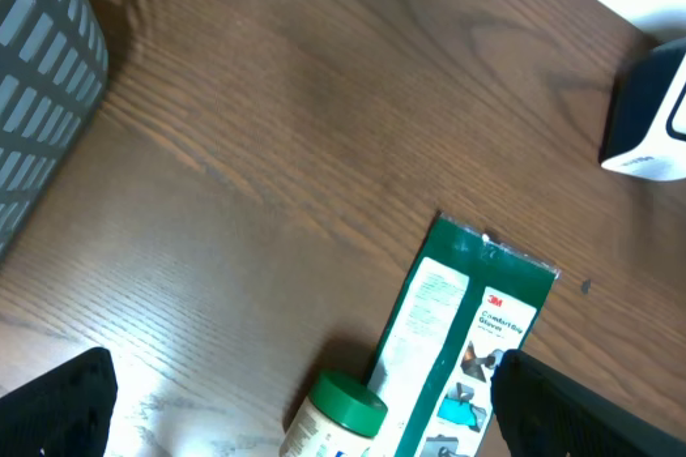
Operator check: the green packet left or right of TCP?
=> right
Along the direction of approach, how far does the green packet lie ahead of the tips (metres)?
=> 0.270 m
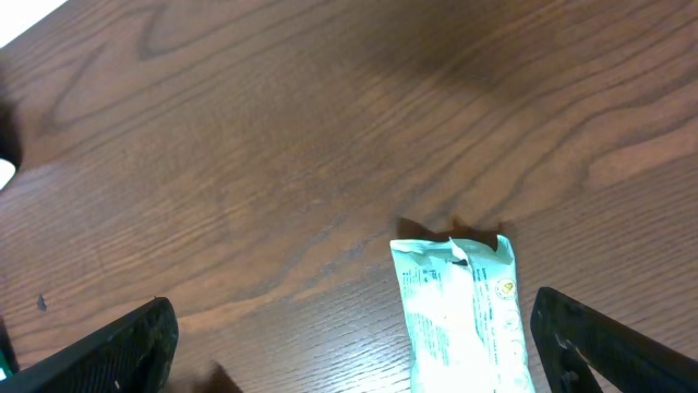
Operator check: the pale green packet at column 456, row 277 left or right of TCP?
=> right
Along the direction of approach, how far does the pale green packet lie ahead of the tips (metres)?
=> 0.108 m
